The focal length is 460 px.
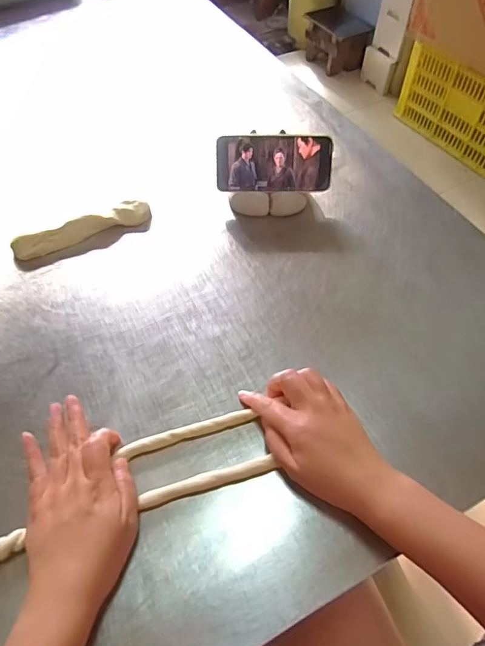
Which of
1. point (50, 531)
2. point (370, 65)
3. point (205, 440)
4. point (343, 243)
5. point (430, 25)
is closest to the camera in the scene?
point (50, 531)

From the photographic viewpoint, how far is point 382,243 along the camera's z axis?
592 mm

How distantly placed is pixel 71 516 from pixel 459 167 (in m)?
1.899

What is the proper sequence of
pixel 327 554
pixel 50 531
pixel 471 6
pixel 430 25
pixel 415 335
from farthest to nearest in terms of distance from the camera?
pixel 430 25 > pixel 471 6 > pixel 415 335 > pixel 327 554 > pixel 50 531

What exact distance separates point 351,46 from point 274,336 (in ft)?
6.571

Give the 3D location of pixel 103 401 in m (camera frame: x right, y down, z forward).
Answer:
(-0.138, 0.077, 0.460)

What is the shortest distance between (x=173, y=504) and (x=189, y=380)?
118 mm

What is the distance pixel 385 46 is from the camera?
77.16 inches

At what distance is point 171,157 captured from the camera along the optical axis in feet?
2.374

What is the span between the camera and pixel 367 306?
52.8 centimetres

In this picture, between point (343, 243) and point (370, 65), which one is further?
point (370, 65)

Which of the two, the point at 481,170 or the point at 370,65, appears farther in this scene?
the point at 370,65

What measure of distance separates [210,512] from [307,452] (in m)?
0.101

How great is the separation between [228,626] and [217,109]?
0.763 meters

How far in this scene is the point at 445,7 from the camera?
1.523m

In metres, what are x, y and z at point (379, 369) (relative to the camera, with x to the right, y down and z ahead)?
(0.145, 0.049, 0.487)

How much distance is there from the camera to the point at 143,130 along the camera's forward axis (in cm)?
78.3

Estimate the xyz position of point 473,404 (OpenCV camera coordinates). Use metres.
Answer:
(0.238, 0.083, 0.479)

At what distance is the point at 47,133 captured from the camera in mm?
771

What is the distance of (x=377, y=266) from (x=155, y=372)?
29.9 centimetres

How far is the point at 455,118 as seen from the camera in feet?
5.549

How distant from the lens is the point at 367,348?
19.59 inches
